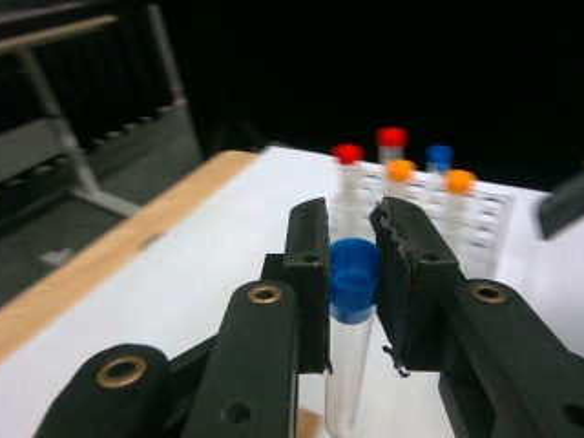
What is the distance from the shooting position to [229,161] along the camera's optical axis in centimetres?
67.3

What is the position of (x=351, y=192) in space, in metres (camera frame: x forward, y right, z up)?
(0.367, 0.056, 0.025)

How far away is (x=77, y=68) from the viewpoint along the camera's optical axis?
2.044m

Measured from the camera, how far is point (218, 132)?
1.566 metres

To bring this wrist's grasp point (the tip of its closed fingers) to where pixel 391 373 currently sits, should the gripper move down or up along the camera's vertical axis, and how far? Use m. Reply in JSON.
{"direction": "down", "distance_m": 0.115}

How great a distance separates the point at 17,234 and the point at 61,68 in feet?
2.811

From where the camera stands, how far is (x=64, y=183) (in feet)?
6.345

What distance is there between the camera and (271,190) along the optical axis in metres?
0.547

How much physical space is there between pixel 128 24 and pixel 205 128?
109.2cm

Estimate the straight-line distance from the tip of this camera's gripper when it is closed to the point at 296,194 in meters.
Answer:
0.424

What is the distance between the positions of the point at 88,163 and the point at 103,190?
1.153ft

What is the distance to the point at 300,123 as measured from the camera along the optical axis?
1.300 metres

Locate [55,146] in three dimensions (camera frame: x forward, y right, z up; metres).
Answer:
(1.689, -0.973, 0.298)

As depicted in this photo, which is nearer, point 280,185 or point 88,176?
point 280,185

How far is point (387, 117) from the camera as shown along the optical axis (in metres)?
1.080

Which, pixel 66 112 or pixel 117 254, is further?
pixel 66 112

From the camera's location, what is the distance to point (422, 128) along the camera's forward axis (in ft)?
3.381

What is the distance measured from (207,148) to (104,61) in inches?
39.54

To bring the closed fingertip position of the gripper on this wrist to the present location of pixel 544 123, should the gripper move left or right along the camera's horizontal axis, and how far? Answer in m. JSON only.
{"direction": "right", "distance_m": 0.540}

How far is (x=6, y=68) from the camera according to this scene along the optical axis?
154.3cm

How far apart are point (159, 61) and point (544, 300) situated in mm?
2543

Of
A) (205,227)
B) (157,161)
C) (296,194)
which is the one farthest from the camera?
(157,161)

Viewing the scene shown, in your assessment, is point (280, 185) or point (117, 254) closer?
point (117, 254)

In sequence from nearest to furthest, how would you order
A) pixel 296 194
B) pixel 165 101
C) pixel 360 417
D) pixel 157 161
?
pixel 360 417 < pixel 296 194 < pixel 157 161 < pixel 165 101

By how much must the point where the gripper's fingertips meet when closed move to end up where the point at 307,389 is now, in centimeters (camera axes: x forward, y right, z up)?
(19.4, -0.4, -12.5)

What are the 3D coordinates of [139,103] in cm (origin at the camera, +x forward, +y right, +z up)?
(239.0, -89.5, 68.4)

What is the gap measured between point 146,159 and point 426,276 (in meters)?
2.155
